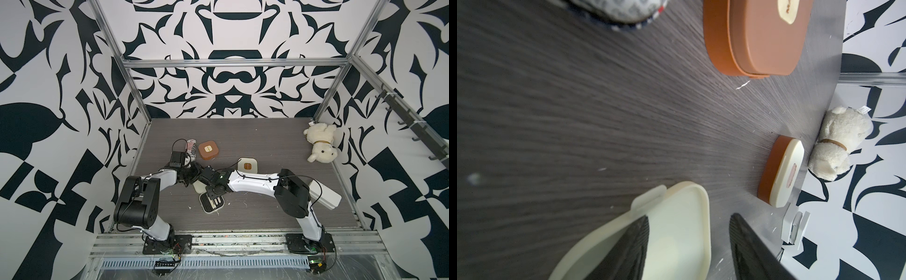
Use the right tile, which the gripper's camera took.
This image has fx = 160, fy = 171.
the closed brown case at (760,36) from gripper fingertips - 4.4 inches
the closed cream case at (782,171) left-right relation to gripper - right
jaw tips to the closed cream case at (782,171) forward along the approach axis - 4.6 inches
